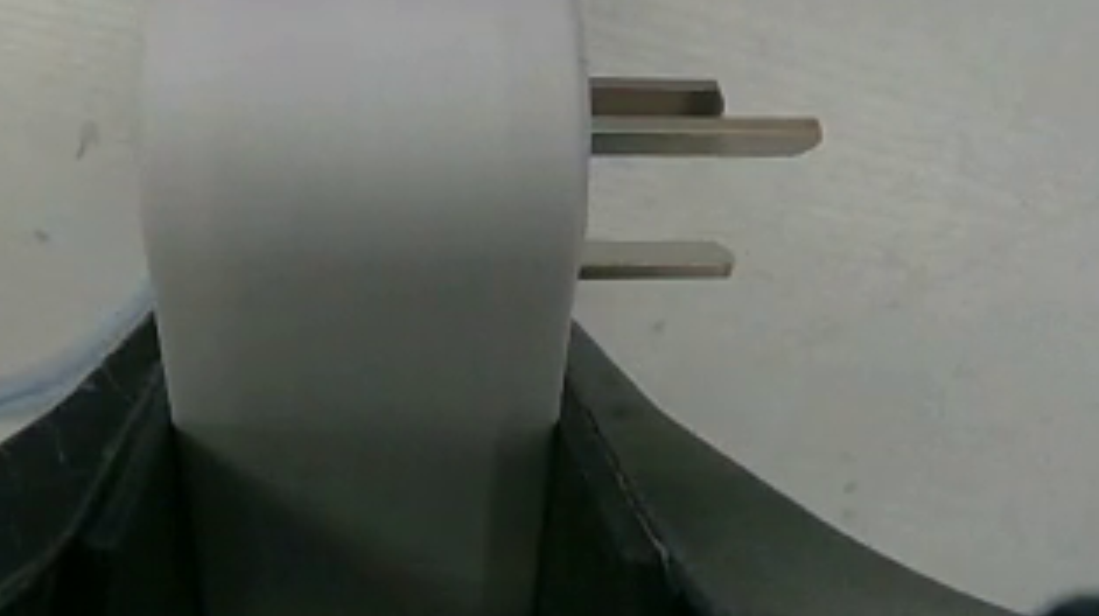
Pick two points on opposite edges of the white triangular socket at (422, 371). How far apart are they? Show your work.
Real size ≈ 2.9 cm
Opposite edges: (166, 371), (565, 371)
Size in the image = 565 - 166 = 399 px
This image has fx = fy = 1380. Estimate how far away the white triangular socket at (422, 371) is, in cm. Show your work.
Distance from the camera = focal length · real size / size in the image = 1380 · 2.9 / 399 = 10.0 cm
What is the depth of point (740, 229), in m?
0.25
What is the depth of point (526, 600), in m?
0.12
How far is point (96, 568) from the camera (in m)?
0.08
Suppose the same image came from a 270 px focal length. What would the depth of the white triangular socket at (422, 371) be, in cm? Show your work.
Distance from the camera = focal length · real size / size in the image = 270 · 2.9 / 399 = 2.0 cm
